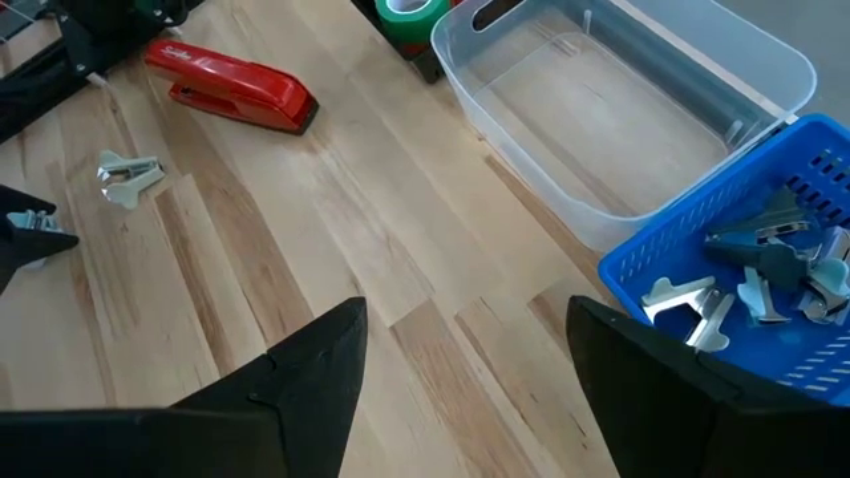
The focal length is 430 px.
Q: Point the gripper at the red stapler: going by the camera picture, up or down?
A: up
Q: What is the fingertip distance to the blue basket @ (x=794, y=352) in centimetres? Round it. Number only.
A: 24
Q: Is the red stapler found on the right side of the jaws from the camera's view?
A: no
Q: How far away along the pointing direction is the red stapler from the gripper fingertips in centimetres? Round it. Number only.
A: 30
